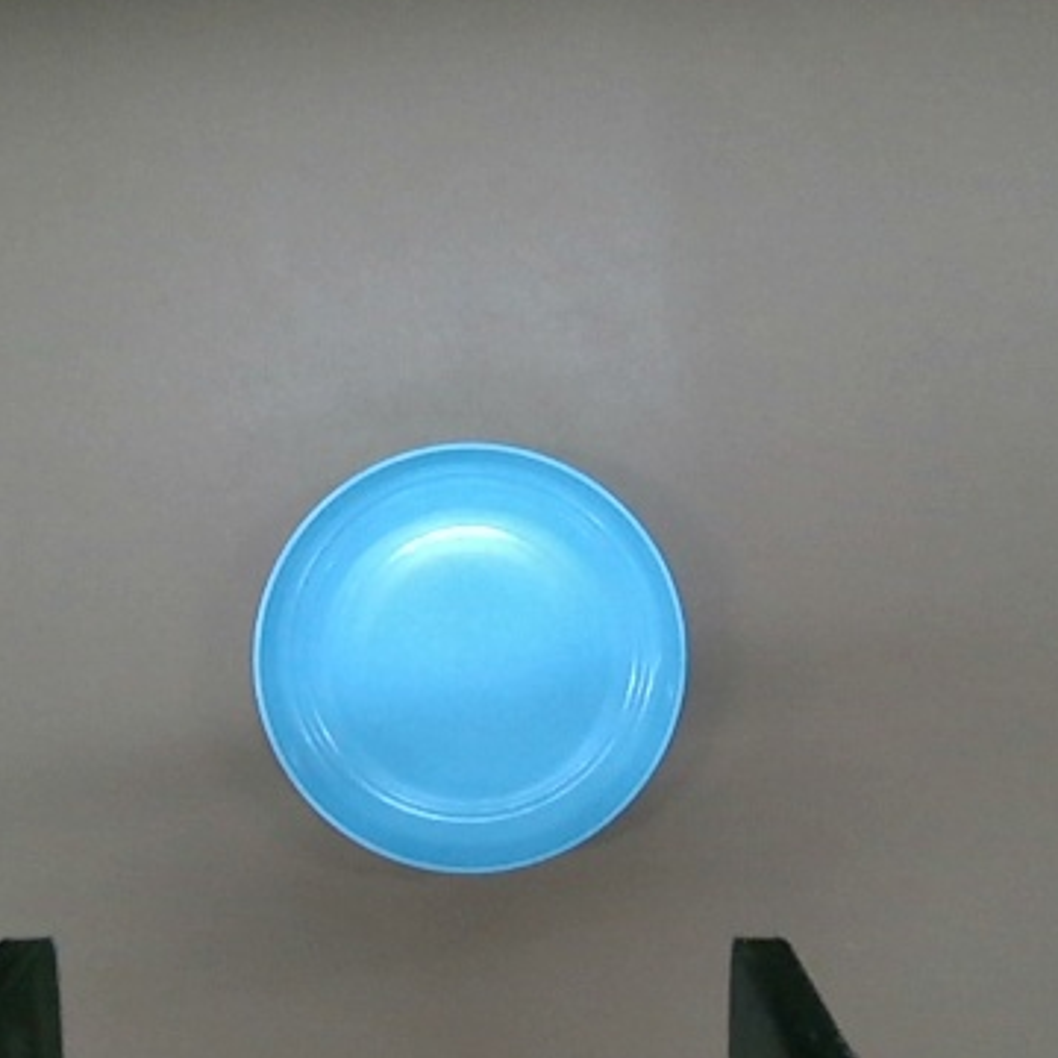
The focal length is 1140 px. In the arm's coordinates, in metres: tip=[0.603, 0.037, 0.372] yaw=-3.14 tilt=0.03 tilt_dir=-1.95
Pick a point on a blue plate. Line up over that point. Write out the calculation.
Blue plate: at (471, 621)
Spot straight below the gripper: (442, 615)
Gap right in the image ≈ 0.014 m
Gap up in the image ≈ -0.003 m
Image right, in the arm's axes = (cos(yaw), sin(yaw)) = (cos(-3.14), sin(-3.14)) = (-1.000, -0.002)
Image up, in the arm's axes = (-sin(yaw), cos(yaw)) = (0.002, -1.000)
Move = gap right · image right + gap up · image up = 0.014 · (-1.000, -0.002) + (-0.003) · (0.002, -1.000) = (-0.014, 0.003) m
Target = tip + move = (0.603, 0.037) + (-0.014, 0.003) = (0.589, 0.040) m
Distance to move = √((-0.014)² + 0.003²) = 0.014 m
Lined up before the move (within 0.02 m)? 0.014 < 0.02, so yes
